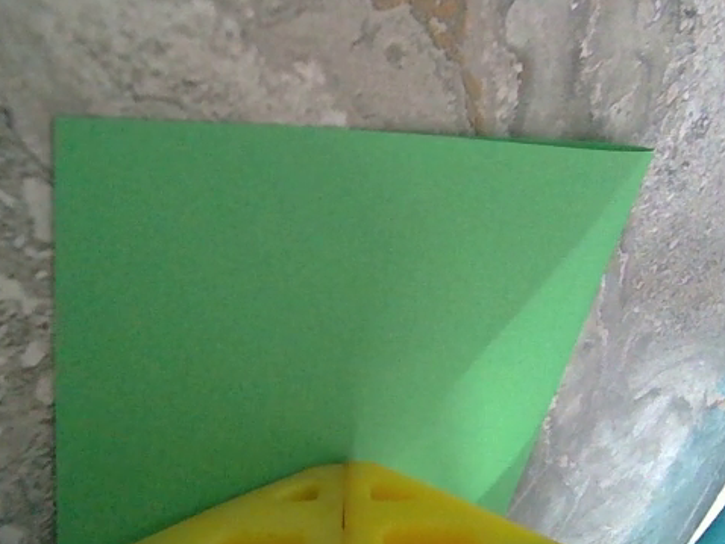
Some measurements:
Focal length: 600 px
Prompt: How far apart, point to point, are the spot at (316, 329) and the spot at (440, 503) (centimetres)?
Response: ~2.7 cm

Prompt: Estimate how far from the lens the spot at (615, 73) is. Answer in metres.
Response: I'd say 0.095 m.

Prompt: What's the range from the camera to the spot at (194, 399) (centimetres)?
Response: Somewhere near 6.6 cm.

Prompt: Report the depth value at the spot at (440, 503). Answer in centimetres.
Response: The depth is 7.5 cm.

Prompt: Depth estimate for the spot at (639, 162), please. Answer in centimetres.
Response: 10.9 cm, roughly.

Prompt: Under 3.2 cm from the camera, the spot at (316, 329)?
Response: no

